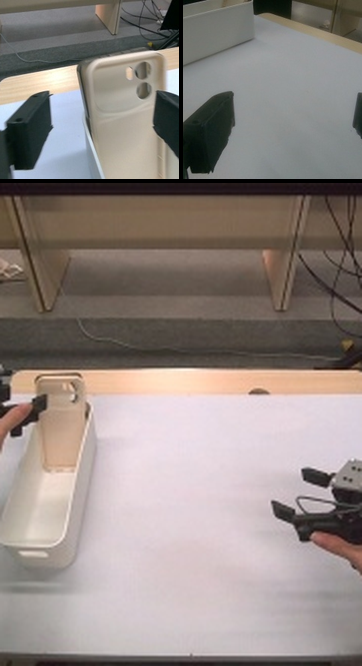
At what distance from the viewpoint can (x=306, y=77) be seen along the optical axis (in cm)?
30.8

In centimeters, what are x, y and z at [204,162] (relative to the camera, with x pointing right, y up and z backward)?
(-2.8, -3.0, -6.8)

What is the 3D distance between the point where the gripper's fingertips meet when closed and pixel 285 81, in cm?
19.1

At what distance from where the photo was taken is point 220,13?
34.6 cm

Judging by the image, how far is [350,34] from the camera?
1.97 m

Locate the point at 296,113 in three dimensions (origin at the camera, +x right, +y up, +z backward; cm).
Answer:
(3.7, -3.7, -24.3)

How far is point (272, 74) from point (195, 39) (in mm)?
177

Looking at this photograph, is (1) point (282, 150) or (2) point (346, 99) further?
(2) point (346, 99)

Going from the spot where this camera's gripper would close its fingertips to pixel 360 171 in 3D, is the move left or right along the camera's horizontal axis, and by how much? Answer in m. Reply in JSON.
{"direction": "right", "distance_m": 0.083}

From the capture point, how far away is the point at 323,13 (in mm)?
2493

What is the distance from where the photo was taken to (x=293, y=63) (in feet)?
1.14

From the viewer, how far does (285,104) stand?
10.15 inches

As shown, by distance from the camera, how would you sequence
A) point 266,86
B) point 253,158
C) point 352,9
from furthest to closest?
point 352,9 > point 266,86 > point 253,158

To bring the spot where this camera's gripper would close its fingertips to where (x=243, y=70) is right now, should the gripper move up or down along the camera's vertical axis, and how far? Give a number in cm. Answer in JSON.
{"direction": "up", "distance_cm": 4.8}

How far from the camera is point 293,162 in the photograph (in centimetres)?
18.9

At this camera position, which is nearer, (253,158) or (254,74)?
(253,158)

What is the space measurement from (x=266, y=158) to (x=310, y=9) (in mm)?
2928

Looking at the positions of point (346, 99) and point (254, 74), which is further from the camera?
point (254, 74)

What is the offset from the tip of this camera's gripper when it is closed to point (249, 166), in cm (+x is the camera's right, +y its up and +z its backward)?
(-4.1, -8.2, -7.8)

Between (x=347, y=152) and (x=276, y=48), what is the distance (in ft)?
0.93

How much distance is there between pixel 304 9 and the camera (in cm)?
264.7

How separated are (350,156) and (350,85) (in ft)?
0.45

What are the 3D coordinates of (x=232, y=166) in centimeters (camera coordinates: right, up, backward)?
(-4.7, -9.1, -19.1)

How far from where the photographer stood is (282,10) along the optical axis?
1343mm

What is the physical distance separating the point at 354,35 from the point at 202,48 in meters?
2.05

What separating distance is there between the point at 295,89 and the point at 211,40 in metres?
0.22

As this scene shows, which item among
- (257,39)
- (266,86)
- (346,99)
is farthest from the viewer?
(257,39)
